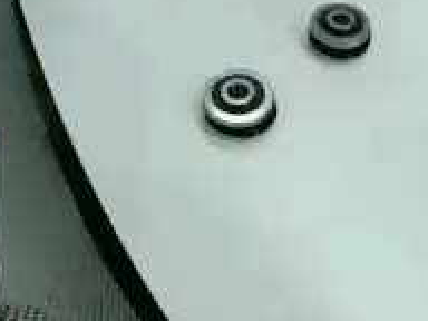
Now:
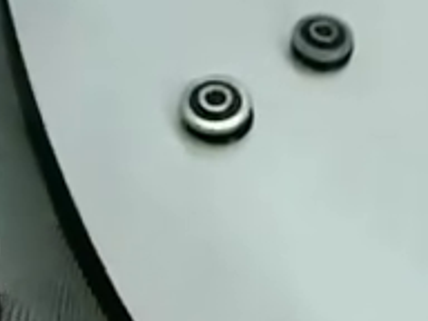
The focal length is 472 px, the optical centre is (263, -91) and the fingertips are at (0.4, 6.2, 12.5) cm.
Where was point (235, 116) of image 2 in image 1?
[258, 108]
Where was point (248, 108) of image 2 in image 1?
[271, 100]
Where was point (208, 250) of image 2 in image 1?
[240, 245]
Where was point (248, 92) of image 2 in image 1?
[270, 84]
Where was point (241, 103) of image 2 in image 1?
[264, 96]
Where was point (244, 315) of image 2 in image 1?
[279, 308]
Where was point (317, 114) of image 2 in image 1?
[338, 104]
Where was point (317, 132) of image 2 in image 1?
[339, 122]
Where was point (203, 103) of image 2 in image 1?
[226, 97]
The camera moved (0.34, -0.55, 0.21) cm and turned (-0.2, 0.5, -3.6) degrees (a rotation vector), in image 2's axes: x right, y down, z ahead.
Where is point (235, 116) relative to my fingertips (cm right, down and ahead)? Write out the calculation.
Same point in image 1: (258, 108)
Lens distortion: too large to triangulate
Depth ≈ 24.8 cm
Right of the camera ≈ -1.6 cm
Down from the camera ≈ 11.7 cm
Offset = (right, down, depth) - fingertips = (-1.6, 11.7, 24.8) - (0.4, 6.2, 12.5) = (-2.0, 5.5, 12.3) cm
If I closed now, would that point be between the fingertips? no
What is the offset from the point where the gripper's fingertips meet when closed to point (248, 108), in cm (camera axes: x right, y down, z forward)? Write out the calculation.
Same point in image 1: (271, 100)
Lens distortion: too large to triangulate
Depth ≈ 25.5 cm
Right of the camera ≈ -0.9 cm
Down from the camera ≈ 11.5 cm
Offset = (right, down, depth) - fingertips = (-0.9, 11.5, 25.5) - (0.4, 6.2, 12.5) = (-1.3, 5.3, 13.0) cm
If I closed now, would that point be between the fingertips? no
